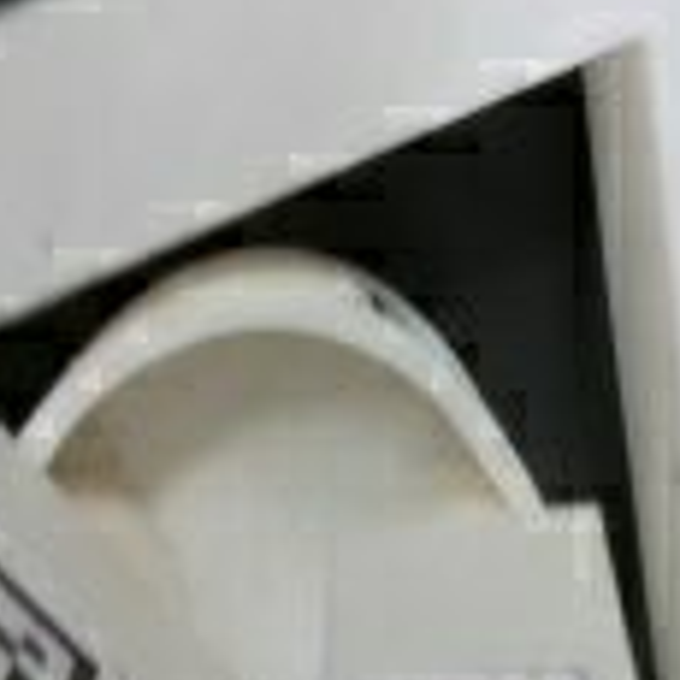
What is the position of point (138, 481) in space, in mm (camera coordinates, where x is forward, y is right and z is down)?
(125, -26, 10)

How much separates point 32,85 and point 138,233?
0.051ft

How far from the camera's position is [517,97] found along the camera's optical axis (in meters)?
0.154

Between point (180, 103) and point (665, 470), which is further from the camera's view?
point (665, 470)

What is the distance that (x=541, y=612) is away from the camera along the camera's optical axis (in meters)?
0.108

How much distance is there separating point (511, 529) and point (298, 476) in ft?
0.101

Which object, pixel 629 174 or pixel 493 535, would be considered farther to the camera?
pixel 629 174

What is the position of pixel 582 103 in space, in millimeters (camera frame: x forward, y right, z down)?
(154, 41, -23)

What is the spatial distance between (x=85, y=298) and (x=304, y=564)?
4.7cm

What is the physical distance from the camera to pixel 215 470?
0.417 ft

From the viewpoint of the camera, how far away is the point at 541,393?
0.159 meters

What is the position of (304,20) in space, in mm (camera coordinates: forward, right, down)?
(120, -4, -23)

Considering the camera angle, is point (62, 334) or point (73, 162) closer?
point (73, 162)

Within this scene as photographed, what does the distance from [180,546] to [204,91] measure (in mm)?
34

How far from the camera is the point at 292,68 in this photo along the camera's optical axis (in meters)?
0.121

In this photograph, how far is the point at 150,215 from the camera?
12.1 cm

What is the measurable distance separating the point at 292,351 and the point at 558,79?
0.057m

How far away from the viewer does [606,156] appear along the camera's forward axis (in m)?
0.147

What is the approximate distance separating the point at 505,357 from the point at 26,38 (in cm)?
8.0

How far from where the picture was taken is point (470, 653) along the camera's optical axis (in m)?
0.113

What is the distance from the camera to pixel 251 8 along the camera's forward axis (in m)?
0.119
